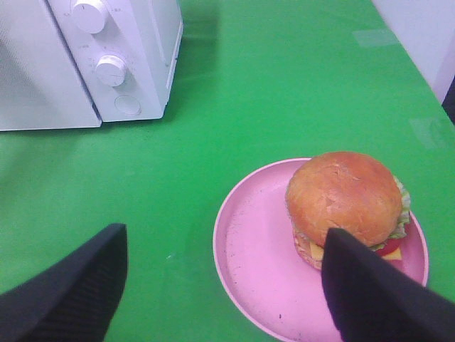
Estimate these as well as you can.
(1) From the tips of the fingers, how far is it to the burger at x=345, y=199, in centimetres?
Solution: 20.1 cm
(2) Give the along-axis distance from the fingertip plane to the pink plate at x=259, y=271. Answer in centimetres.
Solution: 19.0 cm
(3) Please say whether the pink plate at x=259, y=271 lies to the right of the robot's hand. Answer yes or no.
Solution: yes
